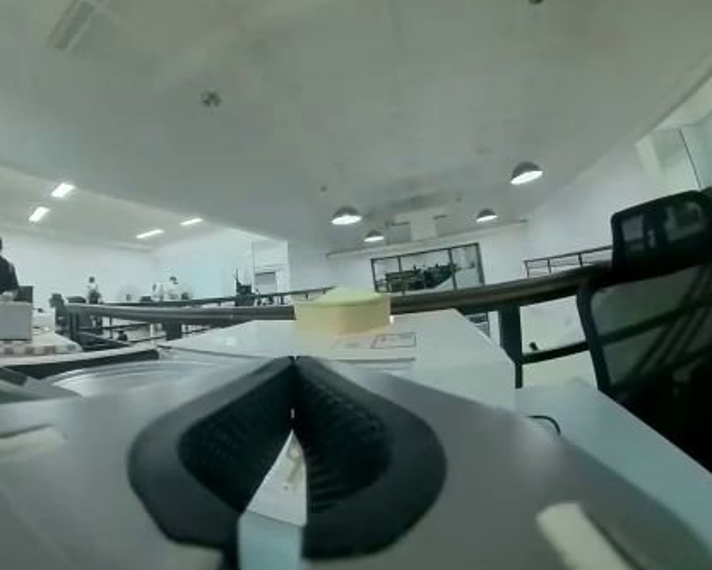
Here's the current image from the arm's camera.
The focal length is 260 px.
Checking point (x=185, y=105) against point (x=338, y=194), the one with less depth is point (x=185, y=105).
The image puts point (x=112, y=172) at a depth of 1.70 m.
The image puts point (x=249, y=202) at a depth of 3.56 m.
